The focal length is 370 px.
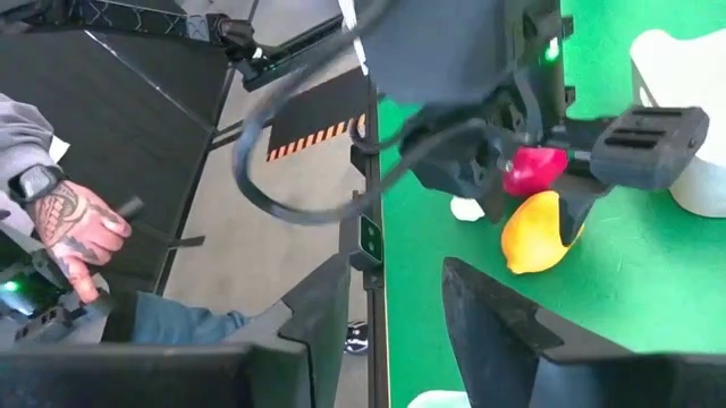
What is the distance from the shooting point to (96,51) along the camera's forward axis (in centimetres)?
197.5

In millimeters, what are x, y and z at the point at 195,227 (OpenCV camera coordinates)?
(-982, 118, 2138)

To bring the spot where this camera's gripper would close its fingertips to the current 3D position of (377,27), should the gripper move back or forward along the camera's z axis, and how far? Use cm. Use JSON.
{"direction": "forward", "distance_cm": 4.2}

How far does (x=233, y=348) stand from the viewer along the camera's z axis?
0.117 ft

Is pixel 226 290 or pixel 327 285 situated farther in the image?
pixel 226 290

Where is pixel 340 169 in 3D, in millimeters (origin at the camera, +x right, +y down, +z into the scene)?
(-113, -181, 1785)

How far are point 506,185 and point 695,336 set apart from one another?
167 mm

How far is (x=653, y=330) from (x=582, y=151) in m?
0.15

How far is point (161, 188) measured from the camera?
2140 millimetres

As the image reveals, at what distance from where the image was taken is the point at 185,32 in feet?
1.98

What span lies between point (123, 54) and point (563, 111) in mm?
2561

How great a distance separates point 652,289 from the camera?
268 millimetres

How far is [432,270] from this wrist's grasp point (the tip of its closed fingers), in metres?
0.26

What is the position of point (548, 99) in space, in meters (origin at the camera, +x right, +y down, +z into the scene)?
(0.107, -0.062, 0.212)

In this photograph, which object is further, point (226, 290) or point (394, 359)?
point (226, 290)

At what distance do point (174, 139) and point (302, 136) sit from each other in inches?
33.85

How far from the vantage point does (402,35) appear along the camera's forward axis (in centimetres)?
14.8

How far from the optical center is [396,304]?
0.36 meters

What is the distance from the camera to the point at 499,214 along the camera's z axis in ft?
1.02

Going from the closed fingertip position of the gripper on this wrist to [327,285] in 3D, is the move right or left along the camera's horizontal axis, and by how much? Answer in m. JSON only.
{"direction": "left", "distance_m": 0.019}

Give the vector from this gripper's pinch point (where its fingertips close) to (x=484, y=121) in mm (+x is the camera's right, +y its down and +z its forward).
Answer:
(51, -62, 79)

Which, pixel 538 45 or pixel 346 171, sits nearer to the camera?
pixel 538 45

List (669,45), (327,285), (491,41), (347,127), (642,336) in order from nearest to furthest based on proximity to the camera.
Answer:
(327,285)
(491,41)
(642,336)
(669,45)
(347,127)

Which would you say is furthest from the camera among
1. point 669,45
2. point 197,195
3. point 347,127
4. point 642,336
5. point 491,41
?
point 197,195

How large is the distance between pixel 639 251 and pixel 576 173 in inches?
4.69

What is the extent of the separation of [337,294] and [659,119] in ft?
0.66

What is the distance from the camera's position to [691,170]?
24.1cm
